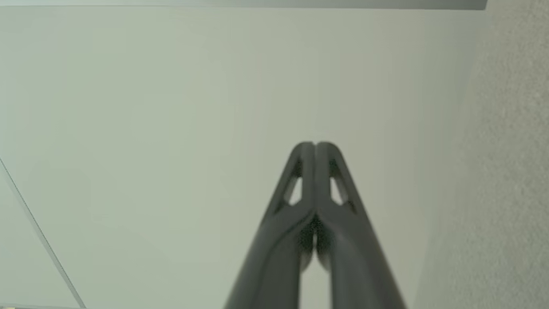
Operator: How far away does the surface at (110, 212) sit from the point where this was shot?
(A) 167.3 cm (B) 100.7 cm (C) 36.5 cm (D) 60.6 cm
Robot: B
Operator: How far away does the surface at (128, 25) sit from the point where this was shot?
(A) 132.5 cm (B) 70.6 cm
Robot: B
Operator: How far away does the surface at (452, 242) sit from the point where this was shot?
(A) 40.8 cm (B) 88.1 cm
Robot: A
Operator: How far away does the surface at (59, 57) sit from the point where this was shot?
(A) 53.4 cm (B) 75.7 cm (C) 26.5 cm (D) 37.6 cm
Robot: B
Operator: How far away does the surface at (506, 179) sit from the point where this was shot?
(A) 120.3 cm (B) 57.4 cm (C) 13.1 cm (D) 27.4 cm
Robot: D
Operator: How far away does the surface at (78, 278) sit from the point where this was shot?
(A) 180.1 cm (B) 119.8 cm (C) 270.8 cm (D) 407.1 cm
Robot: B
